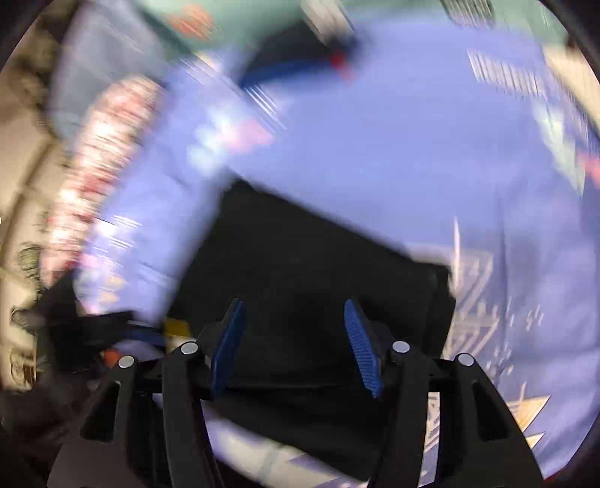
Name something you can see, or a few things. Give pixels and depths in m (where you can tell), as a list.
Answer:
- floral pillow [105, 149]
- pants [319, 262]: 0.210 m

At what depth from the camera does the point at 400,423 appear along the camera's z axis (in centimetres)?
4.2

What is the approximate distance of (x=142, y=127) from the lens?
550 millimetres

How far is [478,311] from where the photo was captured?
0.467 ft

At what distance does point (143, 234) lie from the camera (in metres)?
0.376

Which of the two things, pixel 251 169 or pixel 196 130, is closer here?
pixel 251 169

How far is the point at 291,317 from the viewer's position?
0.649 feet

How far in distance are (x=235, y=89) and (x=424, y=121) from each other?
15.71 inches

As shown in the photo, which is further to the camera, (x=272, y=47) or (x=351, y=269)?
(x=272, y=47)

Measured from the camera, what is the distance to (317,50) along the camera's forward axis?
0.264m

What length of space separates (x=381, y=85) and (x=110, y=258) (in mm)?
647

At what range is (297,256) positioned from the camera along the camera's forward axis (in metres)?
0.221

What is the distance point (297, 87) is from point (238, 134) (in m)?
0.137

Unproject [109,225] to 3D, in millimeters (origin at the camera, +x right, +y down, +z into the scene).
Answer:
(-523, -55, 482)

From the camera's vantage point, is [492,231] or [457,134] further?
[457,134]

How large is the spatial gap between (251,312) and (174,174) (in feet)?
1.154

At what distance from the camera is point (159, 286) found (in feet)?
0.954

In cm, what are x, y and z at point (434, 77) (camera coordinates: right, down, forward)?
(21.4, -26.1, 23.9)
